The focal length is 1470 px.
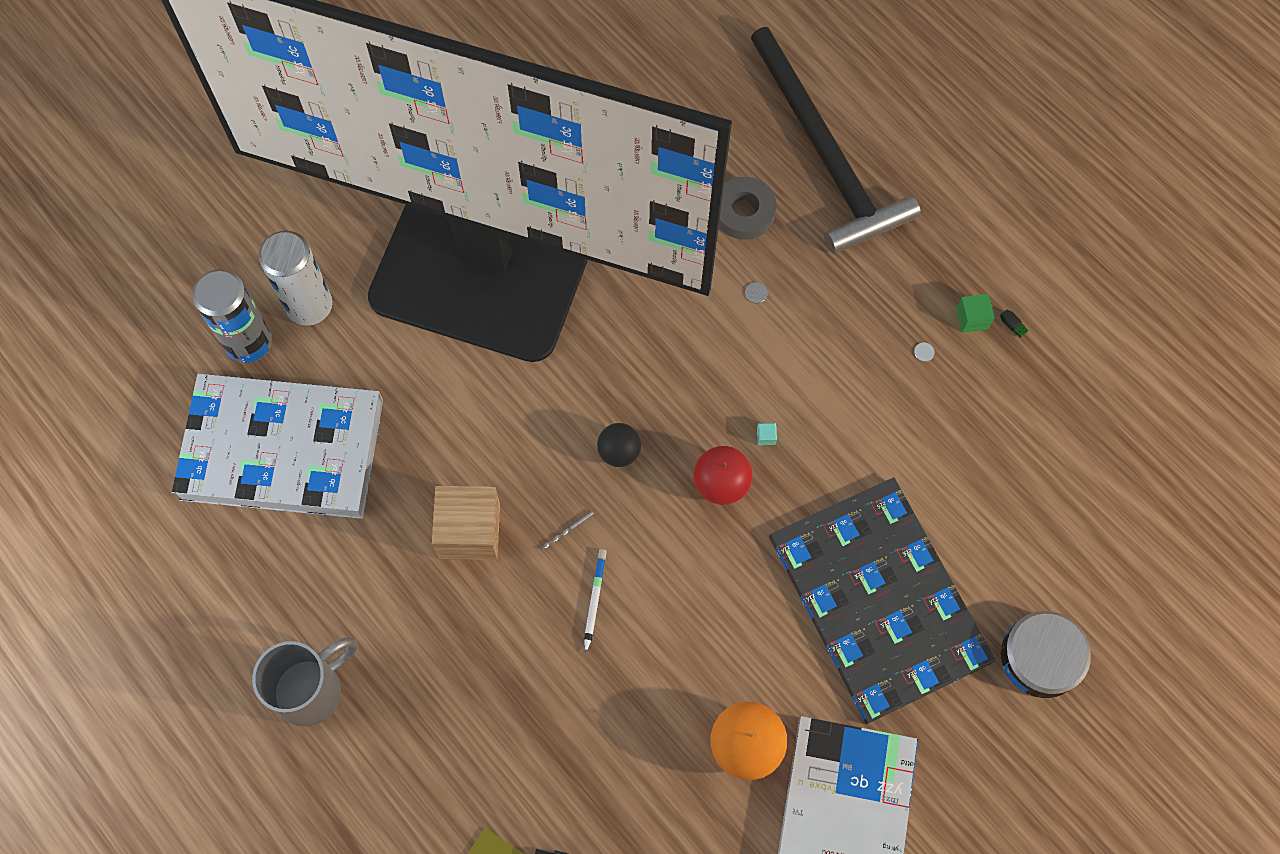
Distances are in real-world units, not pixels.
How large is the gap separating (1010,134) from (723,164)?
0.604m

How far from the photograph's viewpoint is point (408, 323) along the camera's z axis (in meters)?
1.637

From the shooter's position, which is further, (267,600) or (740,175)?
(740,175)

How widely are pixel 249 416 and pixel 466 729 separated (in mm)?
407

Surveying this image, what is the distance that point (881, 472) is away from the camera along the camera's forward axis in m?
1.588

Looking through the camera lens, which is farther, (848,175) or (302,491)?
(848,175)

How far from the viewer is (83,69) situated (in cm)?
175.1

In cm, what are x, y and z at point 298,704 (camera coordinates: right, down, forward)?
(-34.7, 28.2, 149.4)

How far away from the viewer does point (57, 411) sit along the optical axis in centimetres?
160.4

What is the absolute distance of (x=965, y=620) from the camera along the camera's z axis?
4.992ft

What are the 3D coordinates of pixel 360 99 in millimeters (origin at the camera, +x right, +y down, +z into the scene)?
(-260, -304, 1367)

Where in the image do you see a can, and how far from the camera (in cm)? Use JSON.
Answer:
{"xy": [295, 277], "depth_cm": 152.6}

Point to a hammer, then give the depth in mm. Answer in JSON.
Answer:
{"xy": [832, 157], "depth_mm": 1691}

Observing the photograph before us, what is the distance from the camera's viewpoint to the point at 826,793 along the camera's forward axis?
1.453 m

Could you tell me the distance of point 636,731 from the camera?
1.492m

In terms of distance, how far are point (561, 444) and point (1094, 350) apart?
1.975ft

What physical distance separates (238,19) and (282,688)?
657mm

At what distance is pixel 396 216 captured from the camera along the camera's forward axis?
5.538 ft

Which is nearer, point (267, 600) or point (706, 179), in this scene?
point (706, 179)
